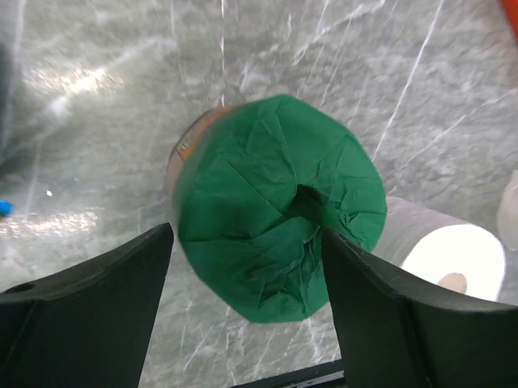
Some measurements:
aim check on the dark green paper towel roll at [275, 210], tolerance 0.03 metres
Yes
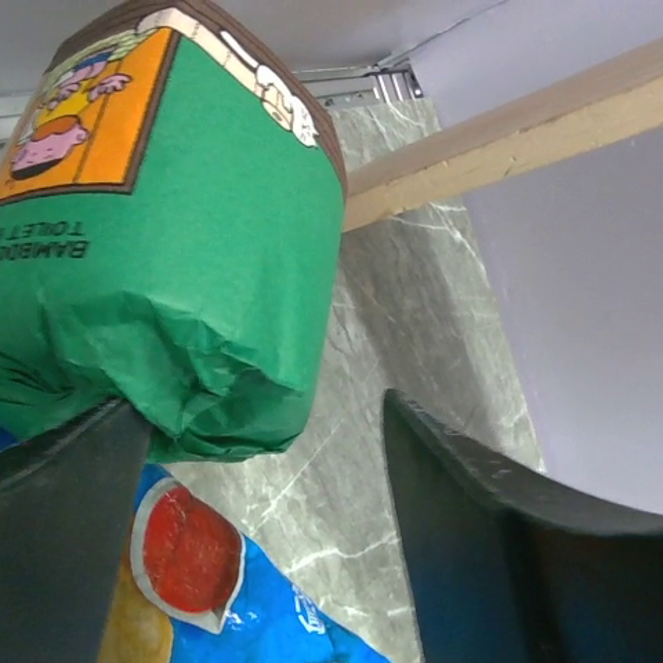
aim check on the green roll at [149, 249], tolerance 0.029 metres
No
